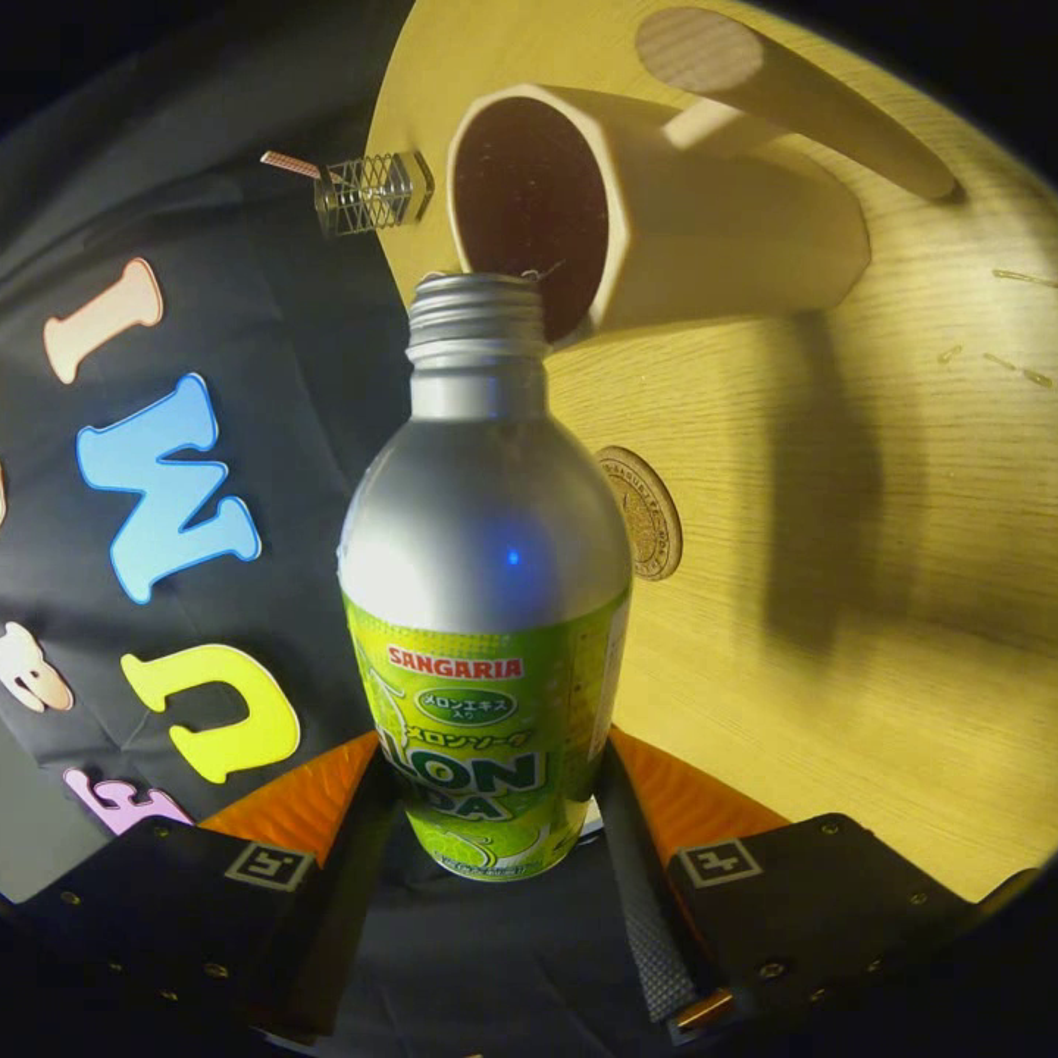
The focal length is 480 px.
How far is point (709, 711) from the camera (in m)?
0.326
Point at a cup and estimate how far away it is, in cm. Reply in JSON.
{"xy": [661, 221], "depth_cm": 6.8}
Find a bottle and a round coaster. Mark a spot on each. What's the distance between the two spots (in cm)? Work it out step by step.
Bottle: pixel (484, 588), depth: about 8.1 cm
Round coaster: pixel (647, 512), depth: about 29.7 cm
Gap in the image plane: about 10.3 cm
Depth gap = 29.7 - 8.1 = 21.6 cm
Distance = sqrt(gap in the image plane^2 + depth gap^2) = sqrt(10.3^2 + 21.6^2) = 23.9 cm
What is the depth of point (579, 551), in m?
0.086
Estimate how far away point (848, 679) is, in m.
0.191
